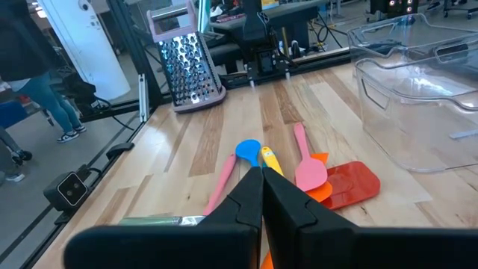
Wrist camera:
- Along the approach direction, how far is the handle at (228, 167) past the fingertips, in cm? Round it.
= 25
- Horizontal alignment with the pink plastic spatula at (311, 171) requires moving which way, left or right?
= right
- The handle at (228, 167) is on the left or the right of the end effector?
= left
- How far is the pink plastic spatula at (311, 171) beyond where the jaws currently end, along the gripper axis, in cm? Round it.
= 17
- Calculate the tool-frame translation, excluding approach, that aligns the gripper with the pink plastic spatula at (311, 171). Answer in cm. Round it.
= right by 8 and down by 9
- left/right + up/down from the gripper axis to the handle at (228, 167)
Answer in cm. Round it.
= left by 3 and down by 13
